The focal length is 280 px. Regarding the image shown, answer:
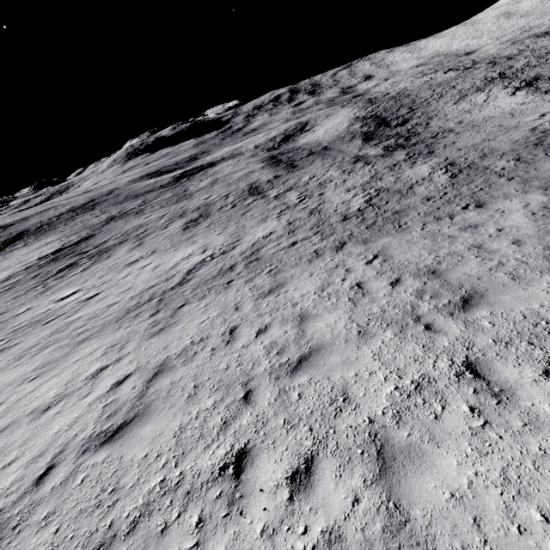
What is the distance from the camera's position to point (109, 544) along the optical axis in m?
3.76

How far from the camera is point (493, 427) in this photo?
3.68m

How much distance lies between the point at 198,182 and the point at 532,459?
4653cm

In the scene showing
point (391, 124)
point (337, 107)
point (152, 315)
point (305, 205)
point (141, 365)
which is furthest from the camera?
point (337, 107)

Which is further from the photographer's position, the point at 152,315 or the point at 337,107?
the point at 337,107

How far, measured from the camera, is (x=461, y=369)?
4.69 metres

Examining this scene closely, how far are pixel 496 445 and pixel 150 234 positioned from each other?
92.9 ft

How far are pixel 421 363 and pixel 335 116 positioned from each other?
65.2 m

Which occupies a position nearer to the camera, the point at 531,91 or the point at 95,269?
the point at 95,269

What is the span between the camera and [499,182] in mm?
14664

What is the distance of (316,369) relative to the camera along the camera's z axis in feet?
18.8

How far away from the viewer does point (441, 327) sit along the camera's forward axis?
584 centimetres

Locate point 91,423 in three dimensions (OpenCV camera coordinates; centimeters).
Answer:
(-418, 338, 627)

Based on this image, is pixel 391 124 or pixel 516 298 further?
pixel 391 124

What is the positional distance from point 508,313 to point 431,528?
4.62 m

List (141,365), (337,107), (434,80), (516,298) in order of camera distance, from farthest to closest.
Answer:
(337,107) → (434,80) → (141,365) → (516,298)

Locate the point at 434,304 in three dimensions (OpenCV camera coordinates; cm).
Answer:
(386, 72, 666)

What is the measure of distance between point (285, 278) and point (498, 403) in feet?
24.7

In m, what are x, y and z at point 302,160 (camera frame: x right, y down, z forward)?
(3.72, -15.29, 36.66)

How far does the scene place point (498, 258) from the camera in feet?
25.9

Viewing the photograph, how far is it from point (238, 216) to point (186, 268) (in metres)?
8.91

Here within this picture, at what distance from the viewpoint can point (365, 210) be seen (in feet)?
52.5

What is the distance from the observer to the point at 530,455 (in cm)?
328
